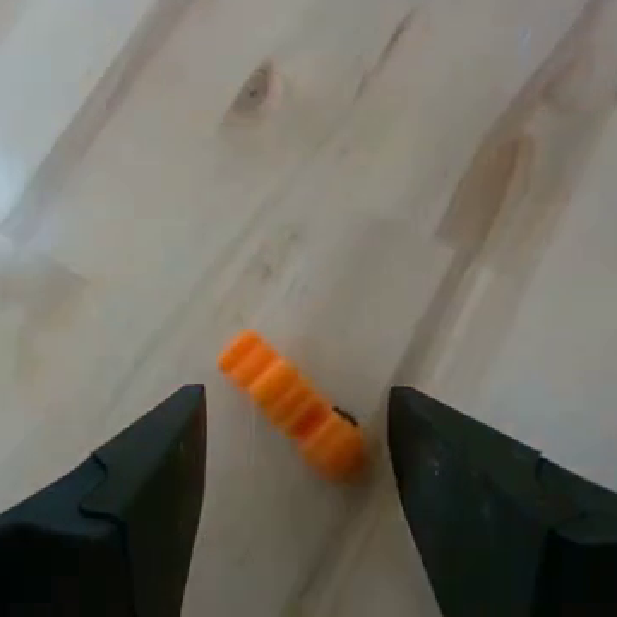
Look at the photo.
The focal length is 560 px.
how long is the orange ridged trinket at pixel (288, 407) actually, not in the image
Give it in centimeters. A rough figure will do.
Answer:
4
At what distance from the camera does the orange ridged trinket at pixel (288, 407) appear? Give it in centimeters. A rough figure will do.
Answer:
11
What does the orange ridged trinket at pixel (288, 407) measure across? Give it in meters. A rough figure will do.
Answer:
0.01
